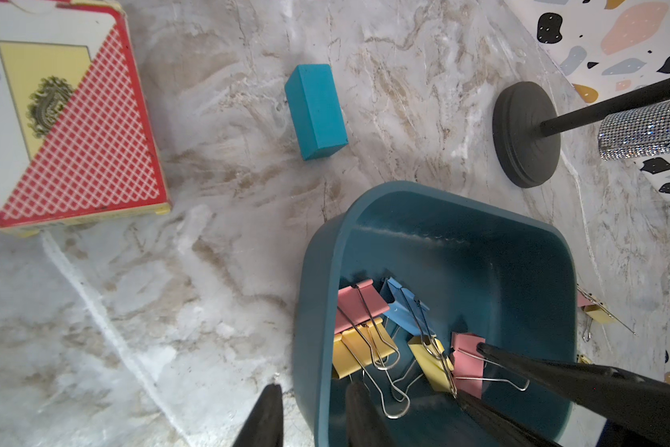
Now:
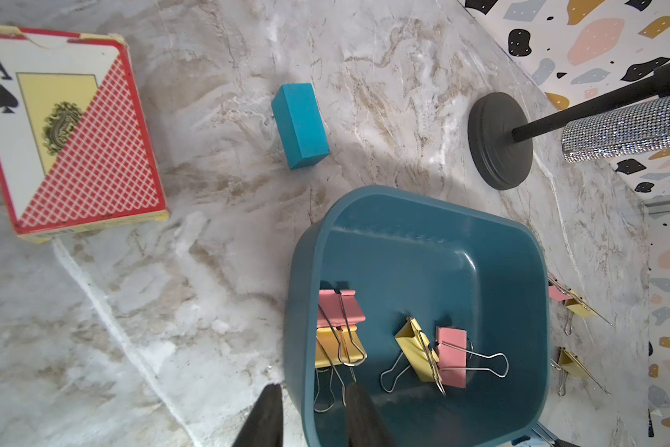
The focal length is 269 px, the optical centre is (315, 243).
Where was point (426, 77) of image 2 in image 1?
[450, 63]
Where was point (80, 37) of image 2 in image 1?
[71, 2]
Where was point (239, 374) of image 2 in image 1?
[244, 381]
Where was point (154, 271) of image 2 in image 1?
[154, 269]
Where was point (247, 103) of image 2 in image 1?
[258, 86]
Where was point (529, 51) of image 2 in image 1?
[559, 38]
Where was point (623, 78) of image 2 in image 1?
[660, 69]
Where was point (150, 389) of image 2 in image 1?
[149, 398]
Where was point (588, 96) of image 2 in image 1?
[620, 89]
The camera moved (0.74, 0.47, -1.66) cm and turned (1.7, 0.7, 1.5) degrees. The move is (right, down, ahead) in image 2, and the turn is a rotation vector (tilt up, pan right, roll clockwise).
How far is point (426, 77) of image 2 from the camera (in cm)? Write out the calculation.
In image 1: (450, 63)
Lens distortion: small, but non-square pixels can throw off triangulation
Estimated depth ≈ 29.7 cm
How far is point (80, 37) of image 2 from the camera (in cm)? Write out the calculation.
In image 1: (71, 2)
Lens distortion: small, but non-square pixels can throw off triangulation
Estimated depth ≈ 14.3 cm
